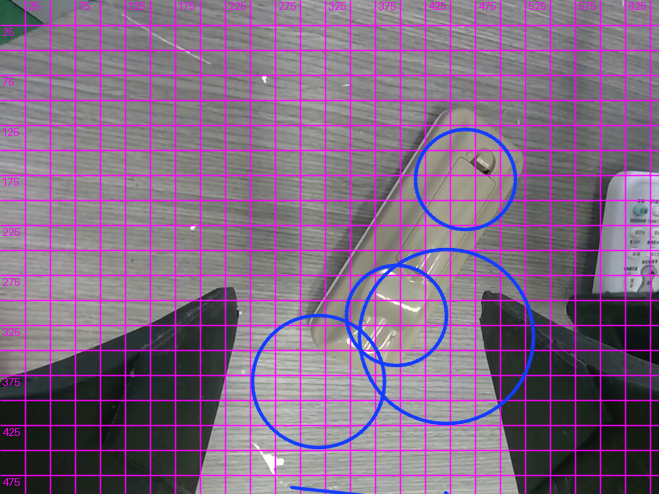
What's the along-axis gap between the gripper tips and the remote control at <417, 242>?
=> 5.1 cm
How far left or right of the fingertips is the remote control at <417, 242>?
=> right: 2.7 cm
